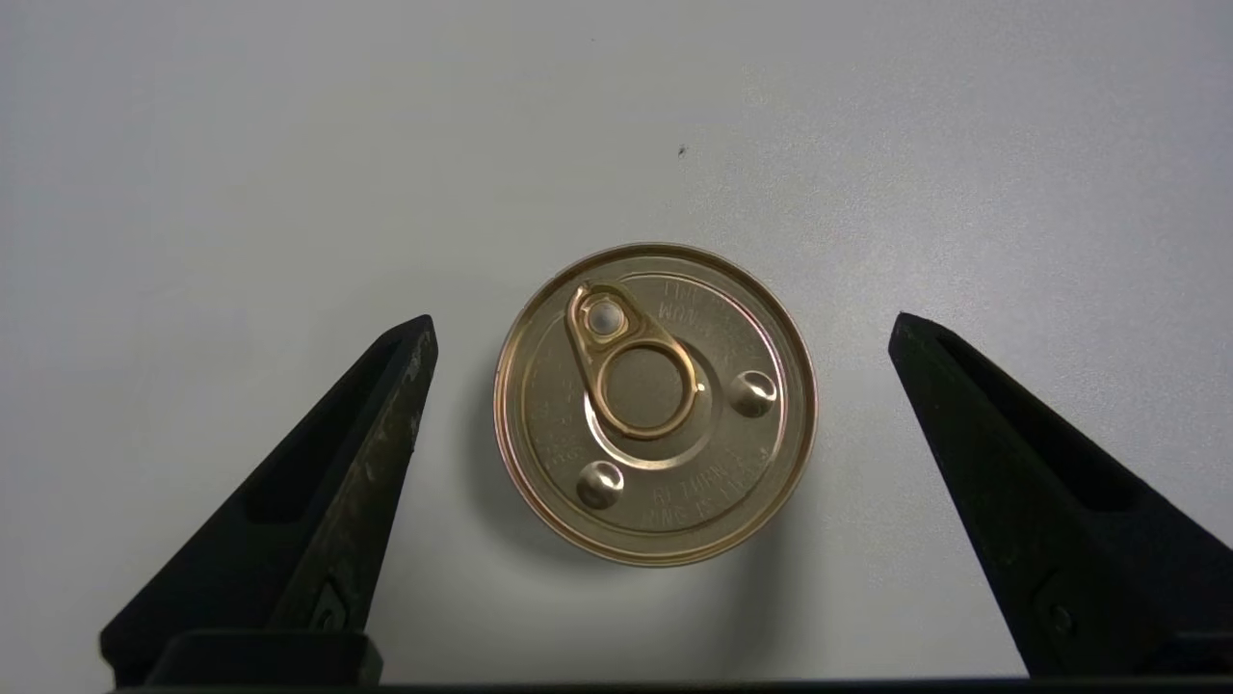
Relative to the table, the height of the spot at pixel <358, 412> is 7.3 cm.
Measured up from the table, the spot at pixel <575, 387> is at 3.4 cm.
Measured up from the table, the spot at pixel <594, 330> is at 3.4 cm.
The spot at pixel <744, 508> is 3.4 cm above the table.
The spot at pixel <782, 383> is 3.3 cm above the table.
